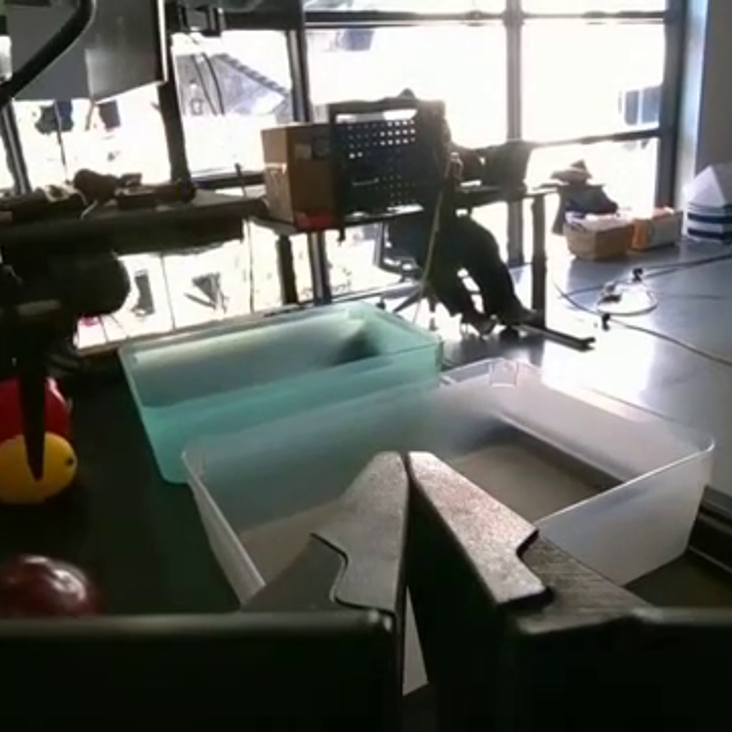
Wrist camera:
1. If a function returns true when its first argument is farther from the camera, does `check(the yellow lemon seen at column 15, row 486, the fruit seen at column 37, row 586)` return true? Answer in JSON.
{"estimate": "yes"}
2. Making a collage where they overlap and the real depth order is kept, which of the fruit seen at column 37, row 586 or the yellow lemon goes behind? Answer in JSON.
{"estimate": "the yellow lemon"}
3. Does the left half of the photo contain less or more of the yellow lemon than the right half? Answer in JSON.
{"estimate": "more"}
